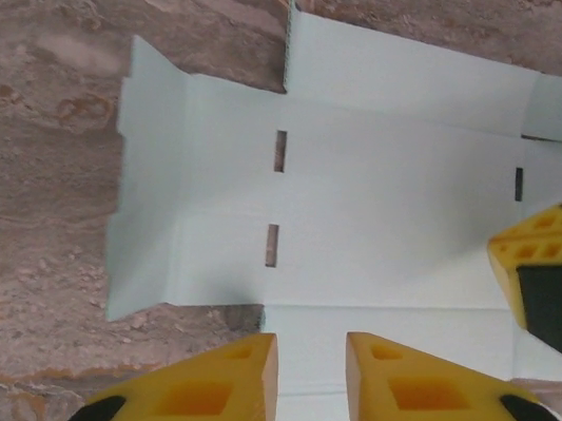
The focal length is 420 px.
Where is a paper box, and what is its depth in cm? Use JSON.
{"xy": [384, 180], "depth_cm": 22.1}
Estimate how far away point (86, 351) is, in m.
0.171
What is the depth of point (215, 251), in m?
0.191
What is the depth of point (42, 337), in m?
0.167
